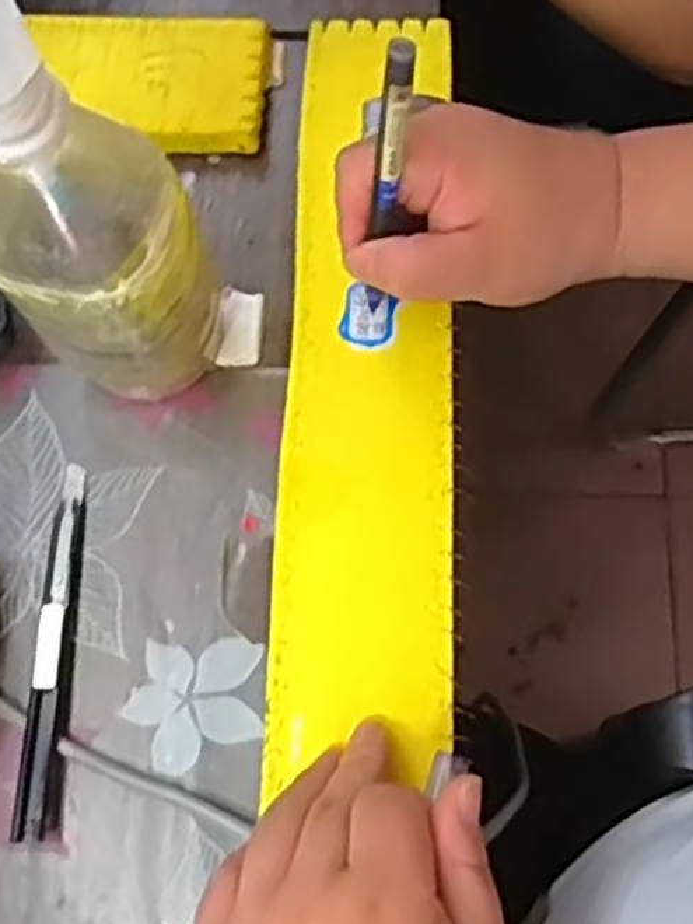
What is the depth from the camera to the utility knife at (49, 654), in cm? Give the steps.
Opposite edges: (82, 467), (32, 841)
True size across the view ~ 14.1 cm
Size in the image = sqrt((82 - 32)**2 + (841 - 467)**2) = 377 px
Focal length ~ 1050 px
Distance = focal length * true size / size in the image = 1050 * 14.1 / 377 = 39.3 cm
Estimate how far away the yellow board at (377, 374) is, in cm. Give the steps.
Opposite edges: (387, 18), (348, 739)
True size across the view ~ 29.0 cm
Size in the image = sqrt((387 - 348)**2 + (739 - 18)**2) = 722 px
Distance = focal length * true size / size in the image = 1050 * 29.0 / 722 = 42.2 cm
